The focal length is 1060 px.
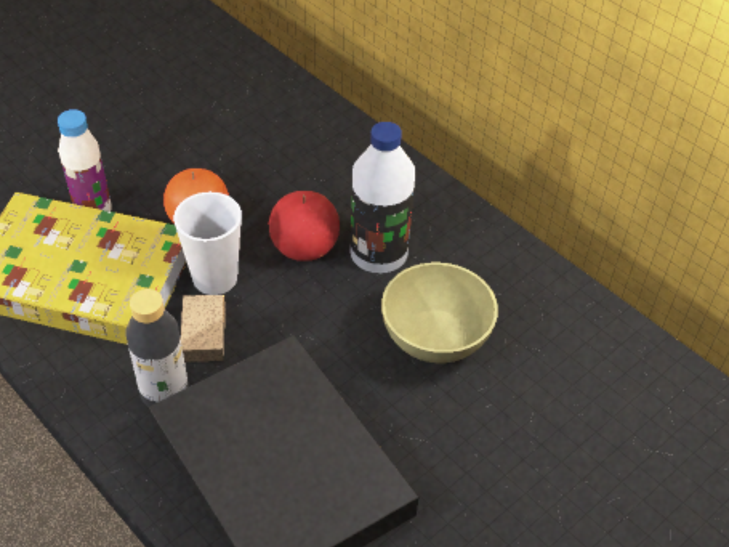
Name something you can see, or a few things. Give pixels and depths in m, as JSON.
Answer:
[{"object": "box", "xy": [202, 328], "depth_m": 1.096}, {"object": "bottle", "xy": [154, 348], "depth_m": 0.978}, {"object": "bowl", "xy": [439, 311], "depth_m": 1.141}]

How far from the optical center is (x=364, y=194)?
1097 millimetres

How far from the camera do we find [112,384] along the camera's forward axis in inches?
42.23

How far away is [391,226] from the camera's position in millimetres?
1127

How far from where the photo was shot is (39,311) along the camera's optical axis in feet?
3.617

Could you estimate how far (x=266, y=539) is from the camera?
36.50 inches

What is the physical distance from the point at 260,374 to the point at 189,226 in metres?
0.192

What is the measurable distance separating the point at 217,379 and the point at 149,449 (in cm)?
9.5

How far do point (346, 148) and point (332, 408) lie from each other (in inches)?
15.99

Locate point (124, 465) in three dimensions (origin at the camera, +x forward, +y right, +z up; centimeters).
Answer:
(101.1, -23.3, -18.6)

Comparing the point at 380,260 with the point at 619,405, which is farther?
the point at 380,260

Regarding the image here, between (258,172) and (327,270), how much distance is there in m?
0.176

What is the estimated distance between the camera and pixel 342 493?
0.960 meters

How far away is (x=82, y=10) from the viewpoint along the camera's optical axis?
148.1cm

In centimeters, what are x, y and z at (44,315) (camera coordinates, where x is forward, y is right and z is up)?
(110.5, -33.9, -4.4)

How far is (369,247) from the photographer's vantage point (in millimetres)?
1153
